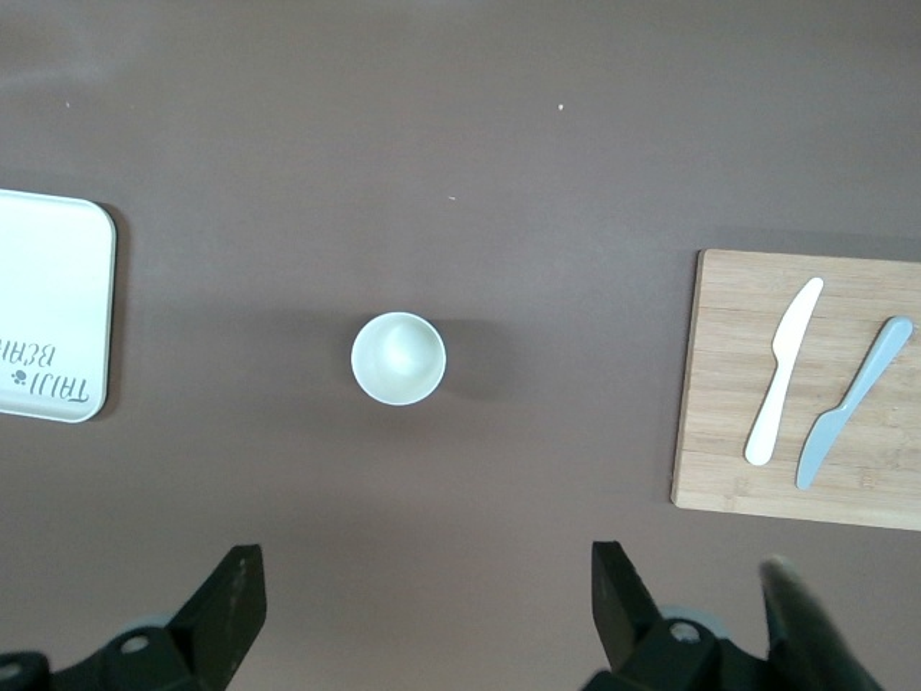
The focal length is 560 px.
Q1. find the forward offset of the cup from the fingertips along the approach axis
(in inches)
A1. Around 14.9 in to go.

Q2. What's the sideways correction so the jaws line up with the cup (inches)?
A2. Something like 1.9 in left.

